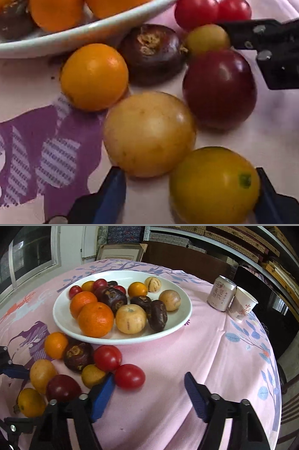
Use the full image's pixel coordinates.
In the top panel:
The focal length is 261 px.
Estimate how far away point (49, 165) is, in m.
0.125
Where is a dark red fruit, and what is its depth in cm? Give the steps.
Position in the image: (219, 89)
Opposite edges: (205, 52), (234, 129)
Apparent size = sqrt((234 - 205)**2 + (129 - 52)**2) = 82 px
Physical size ~ 4.1 cm
Depth = focal length * physical size / apparent size = 261 * 4.1 / 82 = 13.0 cm
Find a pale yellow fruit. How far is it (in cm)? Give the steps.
Position in the image: (148, 133)
Opposite edges: (107, 154), (190, 113)
Apparent size = sqrt((190 - 107)**2 + (154 - 113)**2) = 93 px
Physical size ~ 4.2 cm
Depth = focal length * physical size / apparent size = 261 * 4.2 / 93 = 11.8 cm
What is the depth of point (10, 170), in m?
0.120
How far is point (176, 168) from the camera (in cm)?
10.9
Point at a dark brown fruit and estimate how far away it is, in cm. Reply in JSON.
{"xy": [153, 53], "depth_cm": 14.6}
